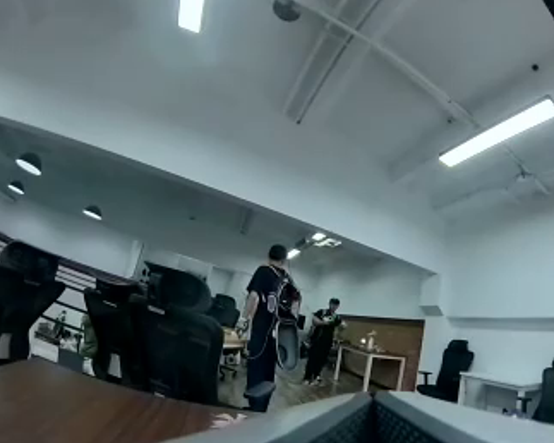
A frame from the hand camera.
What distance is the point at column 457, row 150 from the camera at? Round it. Approximately 6 feet.
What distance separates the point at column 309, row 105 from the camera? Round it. 9 feet from the camera.
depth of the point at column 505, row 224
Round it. Depth: 8 feet.
